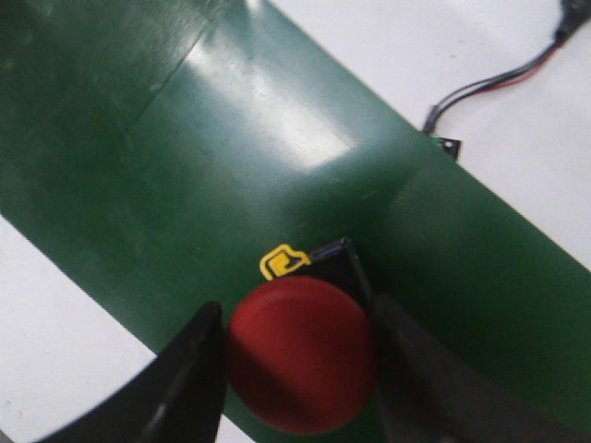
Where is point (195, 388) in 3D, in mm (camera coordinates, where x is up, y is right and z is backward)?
(-32, -17, -82)

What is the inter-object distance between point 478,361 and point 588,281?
5.4 cm

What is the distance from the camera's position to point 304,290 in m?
0.108

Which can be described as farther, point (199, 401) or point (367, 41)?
point (367, 41)

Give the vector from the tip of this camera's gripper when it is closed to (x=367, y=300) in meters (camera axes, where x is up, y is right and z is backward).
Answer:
(0.005, 0.019, -0.021)

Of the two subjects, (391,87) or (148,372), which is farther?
(391,87)

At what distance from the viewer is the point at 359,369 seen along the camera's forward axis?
104 mm

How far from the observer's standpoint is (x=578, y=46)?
0.242 m

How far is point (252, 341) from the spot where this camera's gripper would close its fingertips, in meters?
0.016

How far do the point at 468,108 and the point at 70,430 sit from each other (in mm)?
236

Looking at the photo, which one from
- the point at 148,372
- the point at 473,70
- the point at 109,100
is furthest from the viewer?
the point at 473,70

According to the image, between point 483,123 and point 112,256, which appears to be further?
point 483,123

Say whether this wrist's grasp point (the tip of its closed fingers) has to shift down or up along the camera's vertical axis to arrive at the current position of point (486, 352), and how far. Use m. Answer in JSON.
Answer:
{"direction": "down", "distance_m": 0.026}

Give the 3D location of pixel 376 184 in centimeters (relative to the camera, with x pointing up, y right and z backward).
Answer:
(1.1, 3.5, -18.9)

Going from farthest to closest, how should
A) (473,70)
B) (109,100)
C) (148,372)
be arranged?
(473,70) > (109,100) > (148,372)

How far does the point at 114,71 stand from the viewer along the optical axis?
199mm

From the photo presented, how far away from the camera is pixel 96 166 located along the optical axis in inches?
7.98

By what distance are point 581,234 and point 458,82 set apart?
10.4 cm

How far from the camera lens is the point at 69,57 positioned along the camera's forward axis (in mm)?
201

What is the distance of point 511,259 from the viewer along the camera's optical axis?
0.185 metres

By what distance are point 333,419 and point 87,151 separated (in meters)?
0.159

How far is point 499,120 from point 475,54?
37 millimetres

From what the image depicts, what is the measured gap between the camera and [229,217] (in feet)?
0.647

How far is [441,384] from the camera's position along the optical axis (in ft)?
0.244

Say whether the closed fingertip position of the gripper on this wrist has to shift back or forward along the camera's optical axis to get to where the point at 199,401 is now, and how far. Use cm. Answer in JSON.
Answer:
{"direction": "back", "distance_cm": 3.2}

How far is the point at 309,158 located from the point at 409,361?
121 mm

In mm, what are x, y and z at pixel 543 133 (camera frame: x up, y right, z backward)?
(41, 133, -243)
